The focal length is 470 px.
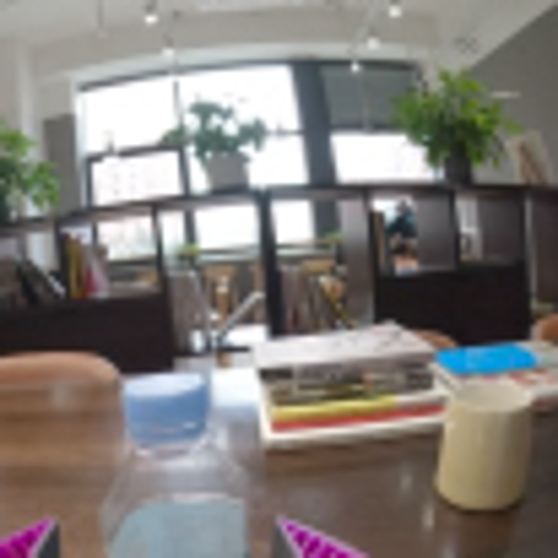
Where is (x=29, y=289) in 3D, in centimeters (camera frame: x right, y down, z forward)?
(-96.8, 2.5, 168.0)

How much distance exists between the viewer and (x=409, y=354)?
588 mm

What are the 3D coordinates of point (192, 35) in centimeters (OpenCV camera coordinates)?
(-92.6, -320.6, 553.7)

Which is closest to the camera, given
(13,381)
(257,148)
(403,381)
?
(403,381)

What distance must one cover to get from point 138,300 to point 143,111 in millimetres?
5158

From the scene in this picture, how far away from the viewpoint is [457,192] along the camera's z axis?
5.868 feet

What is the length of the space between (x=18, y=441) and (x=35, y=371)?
0.399 meters

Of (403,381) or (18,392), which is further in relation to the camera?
(18,392)

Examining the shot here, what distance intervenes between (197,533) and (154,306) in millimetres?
1546

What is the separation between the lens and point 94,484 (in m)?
0.419

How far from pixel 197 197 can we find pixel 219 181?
0.179m

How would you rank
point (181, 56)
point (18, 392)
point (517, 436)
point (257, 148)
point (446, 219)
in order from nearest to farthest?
point (517, 436) < point (18, 392) < point (446, 219) < point (257, 148) < point (181, 56)

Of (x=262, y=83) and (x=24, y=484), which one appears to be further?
(x=262, y=83)

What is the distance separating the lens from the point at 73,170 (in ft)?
19.198

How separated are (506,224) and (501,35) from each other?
3.871 metres

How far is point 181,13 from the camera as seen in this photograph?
5461mm

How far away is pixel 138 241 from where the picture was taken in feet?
21.103

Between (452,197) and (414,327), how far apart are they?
529 mm

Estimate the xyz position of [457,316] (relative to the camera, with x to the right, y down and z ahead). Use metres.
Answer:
(0.714, 0.125, 1.770)

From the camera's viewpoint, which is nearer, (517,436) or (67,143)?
(517,436)

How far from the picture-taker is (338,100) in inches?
248.48

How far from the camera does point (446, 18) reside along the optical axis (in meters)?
5.414

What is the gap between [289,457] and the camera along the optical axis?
1.570 feet
